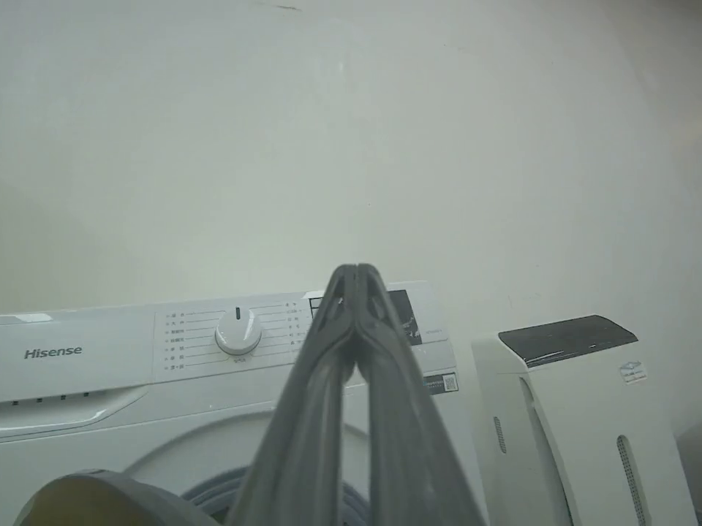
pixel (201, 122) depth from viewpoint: 103.5 cm
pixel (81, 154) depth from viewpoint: 93.7 cm
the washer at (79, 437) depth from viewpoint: 41.4 cm
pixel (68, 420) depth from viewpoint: 42.2 cm
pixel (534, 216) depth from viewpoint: 122.8 cm
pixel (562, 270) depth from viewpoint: 120.3 cm
